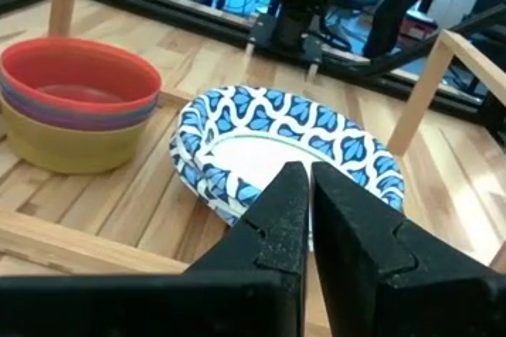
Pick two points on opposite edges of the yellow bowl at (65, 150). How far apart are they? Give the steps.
Physical size ≈ 9.5 cm
Edge pixels: (7, 129), (134, 152)
Size in pixels = √((134 − 7)² + (152 − 129)²) = 129 px
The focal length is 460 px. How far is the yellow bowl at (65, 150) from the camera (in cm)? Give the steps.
Distance = focal length × physical size / size in pixels = 460 × 9.5 / 129 = 33.9 cm
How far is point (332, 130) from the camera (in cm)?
43.0
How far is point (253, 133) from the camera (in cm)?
42.8
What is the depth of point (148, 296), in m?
0.035
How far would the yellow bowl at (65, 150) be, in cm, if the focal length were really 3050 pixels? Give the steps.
Distance = focal length × physical size / size in pixels = 3050 × 9.5 / 129 = 224.6 cm
